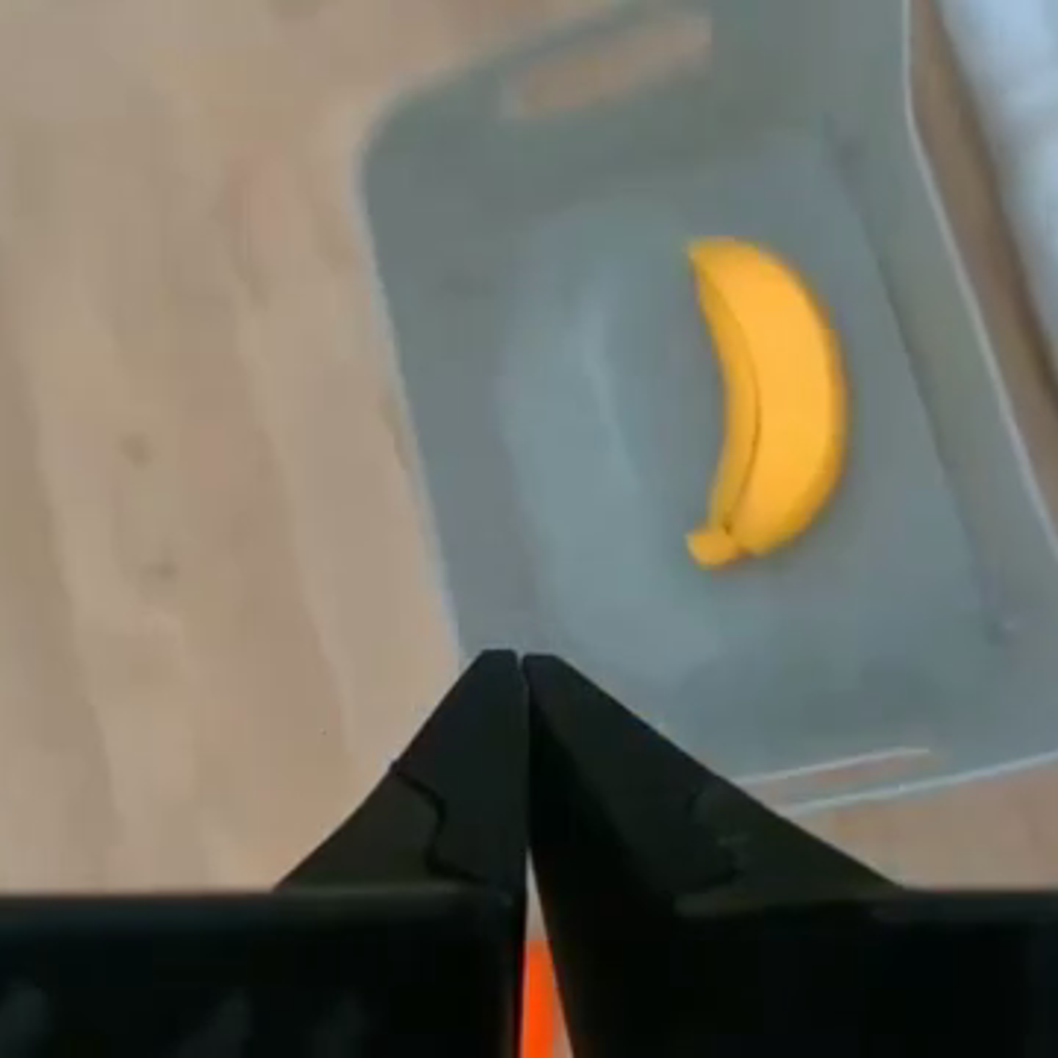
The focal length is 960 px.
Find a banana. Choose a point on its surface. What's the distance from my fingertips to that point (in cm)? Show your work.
Where the fingertips would meet: pixel (531, 705), depth ≈ 11.0 cm
Banana: pixel (777, 357), depth ≈ 25.3 cm
Ahead = object depth − fingertip depth = 25.3 − 11.0 = 14.3 cm
Right of the fingertips ≈ 7.9 cm
Down from the fingertips ≈ -6.7 cm
Straight-line distance = √(ahead² + right² + down²) = √(14.3² + 7.9² + (-6.7)²) = 17.7 cm
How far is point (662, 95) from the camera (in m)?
0.264
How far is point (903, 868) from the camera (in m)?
0.263
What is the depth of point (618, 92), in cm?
26.1
